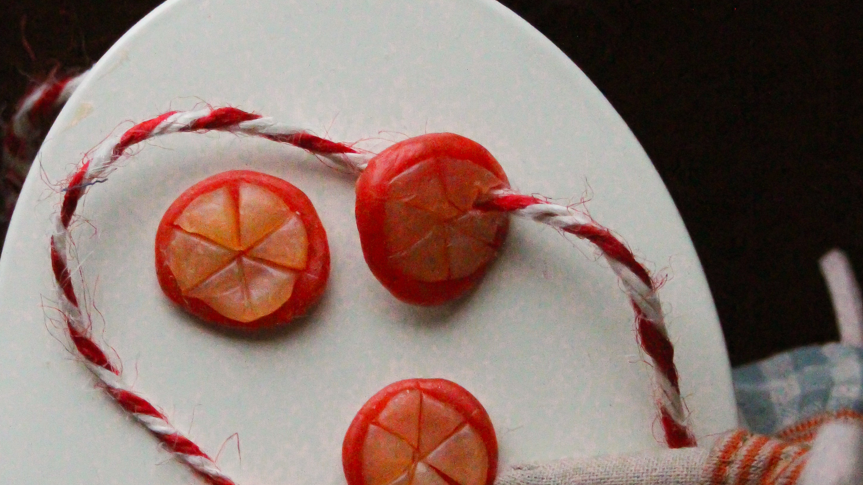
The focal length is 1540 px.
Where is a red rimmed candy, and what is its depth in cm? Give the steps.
Position in the image: (242, 251)
Endpoints: (156, 239), (328, 261)
Size in pixels = sqrt((328 - 156)^2 + (261 - 239)^2) = 173 px
True size: about 1.7 cm
Depth = focal length * true size / size in pixels = 1540 * 1.7 / 173 = 15.1 cm
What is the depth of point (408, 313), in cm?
15.5
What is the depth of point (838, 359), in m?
0.169
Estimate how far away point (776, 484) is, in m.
0.141
